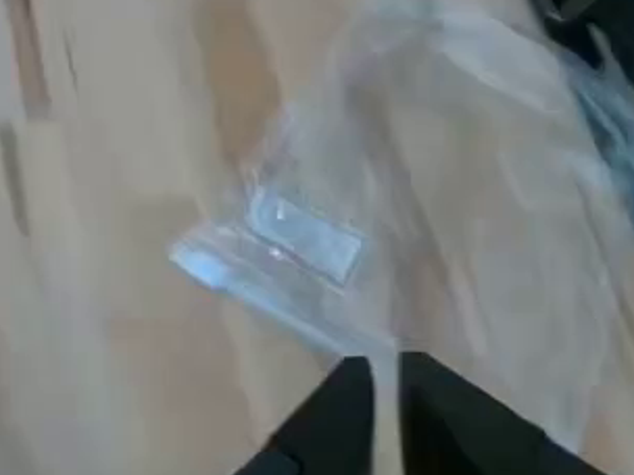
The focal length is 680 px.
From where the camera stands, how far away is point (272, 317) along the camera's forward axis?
246 millimetres

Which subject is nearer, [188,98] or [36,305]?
[36,305]

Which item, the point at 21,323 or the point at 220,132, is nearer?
the point at 21,323

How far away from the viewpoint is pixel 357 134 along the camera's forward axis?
0.934 ft

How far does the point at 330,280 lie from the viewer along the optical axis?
25.7 centimetres

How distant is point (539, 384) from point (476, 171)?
0.304 feet

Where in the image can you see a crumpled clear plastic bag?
(416, 198)

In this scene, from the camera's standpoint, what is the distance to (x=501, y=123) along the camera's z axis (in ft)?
0.999

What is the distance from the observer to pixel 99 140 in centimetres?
25.6

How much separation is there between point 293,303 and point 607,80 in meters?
0.186

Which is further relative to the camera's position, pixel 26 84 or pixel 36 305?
pixel 26 84

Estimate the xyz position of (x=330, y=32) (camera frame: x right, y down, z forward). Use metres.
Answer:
(0.006, -0.090, 0.301)

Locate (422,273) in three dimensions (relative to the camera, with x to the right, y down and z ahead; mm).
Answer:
(42, 15, 267)

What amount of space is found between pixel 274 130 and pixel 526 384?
5.57 inches

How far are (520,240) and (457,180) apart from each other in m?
0.036

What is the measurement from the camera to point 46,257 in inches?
9.24

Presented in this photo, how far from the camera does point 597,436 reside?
258 millimetres

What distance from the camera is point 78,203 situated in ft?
0.803
